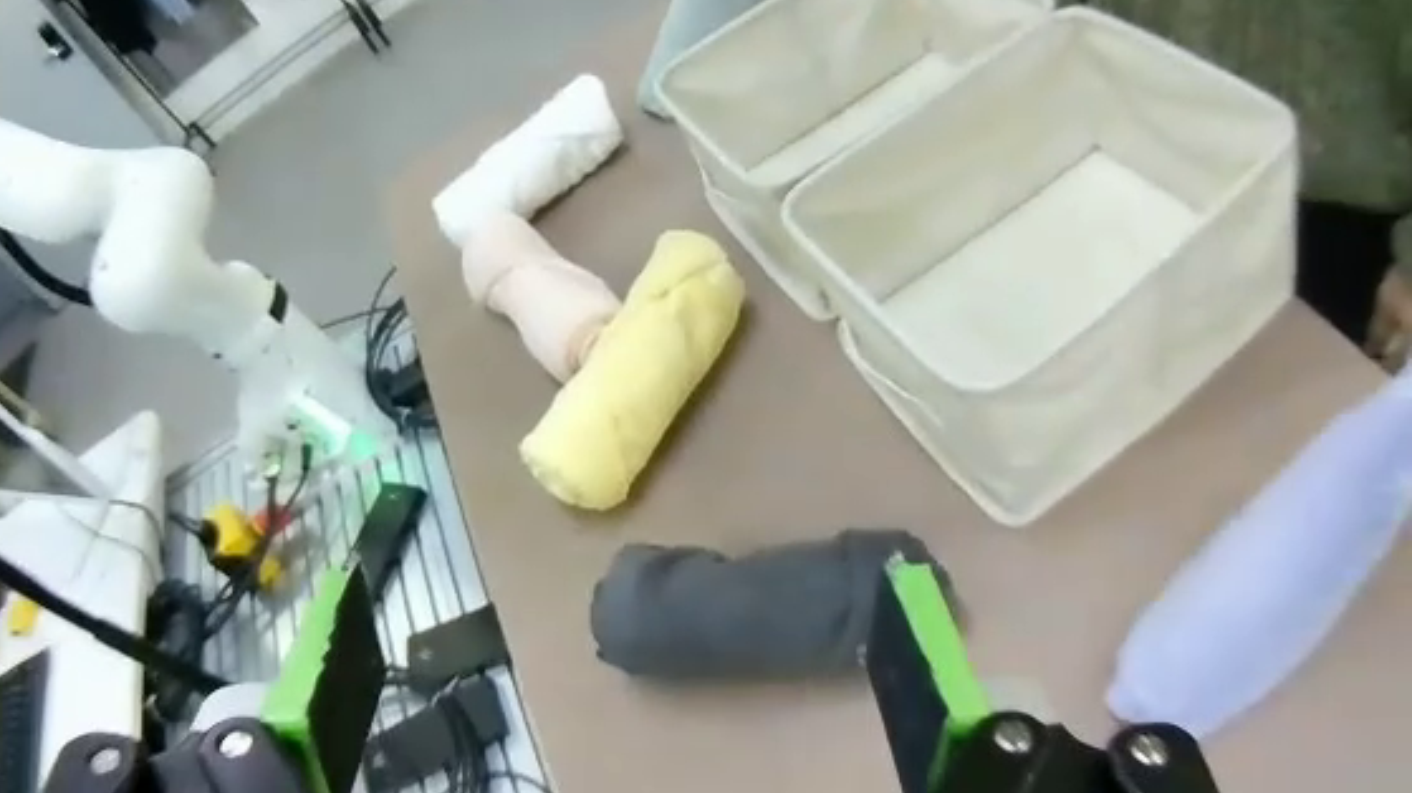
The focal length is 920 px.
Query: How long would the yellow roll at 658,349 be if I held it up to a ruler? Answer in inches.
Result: around 8.6 inches
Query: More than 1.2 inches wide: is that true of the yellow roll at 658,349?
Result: yes
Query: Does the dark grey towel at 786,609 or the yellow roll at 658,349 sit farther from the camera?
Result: the yellow roll
